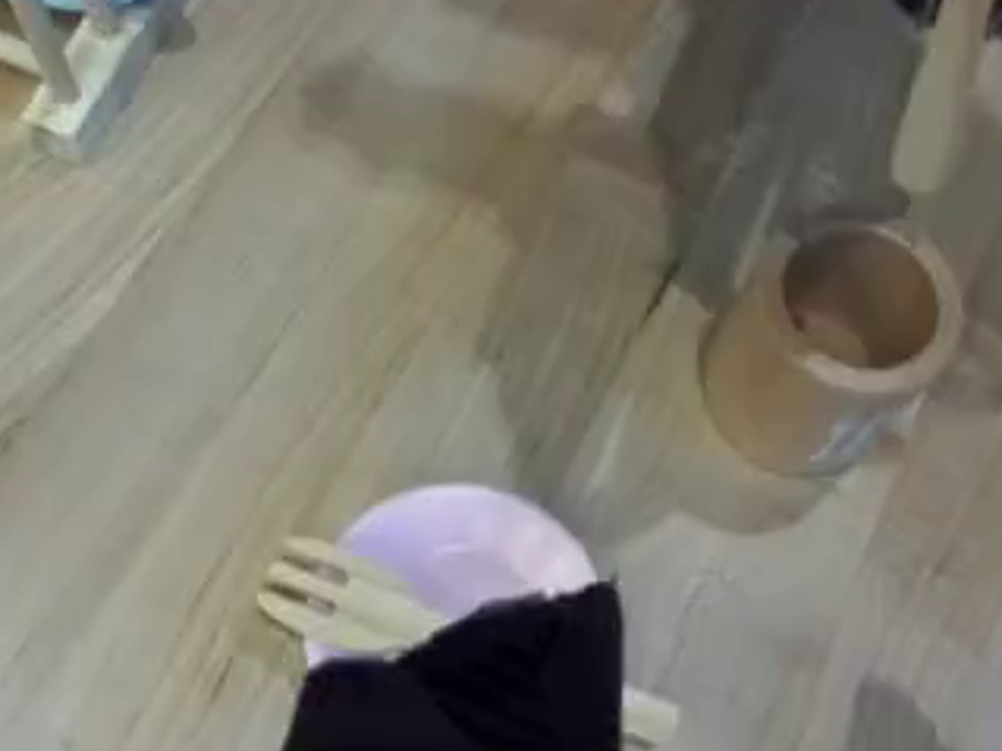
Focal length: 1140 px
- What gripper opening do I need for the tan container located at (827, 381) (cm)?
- 5.4 centimetres
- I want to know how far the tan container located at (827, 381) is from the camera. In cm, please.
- 29.8 centimetres
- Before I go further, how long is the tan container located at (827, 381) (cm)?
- 7.8 centimetres
